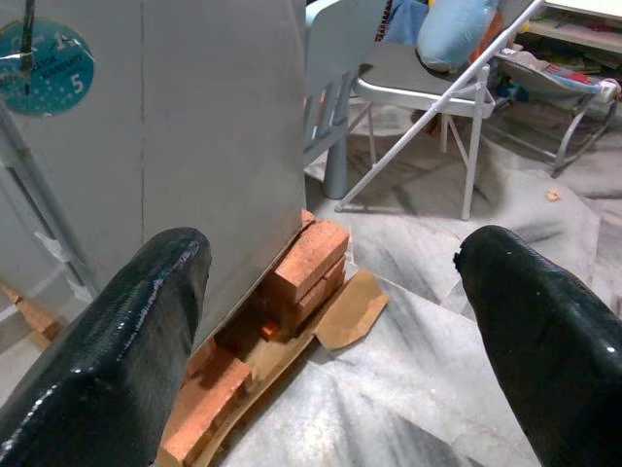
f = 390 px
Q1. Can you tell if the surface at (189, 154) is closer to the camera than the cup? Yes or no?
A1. I don't see the cup anywhere in the frame.

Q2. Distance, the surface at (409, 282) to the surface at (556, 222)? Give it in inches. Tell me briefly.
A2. The distance from the surface at (409, 282) to the surface at (556, 222) is 22.7in.

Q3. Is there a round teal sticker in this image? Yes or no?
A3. yes

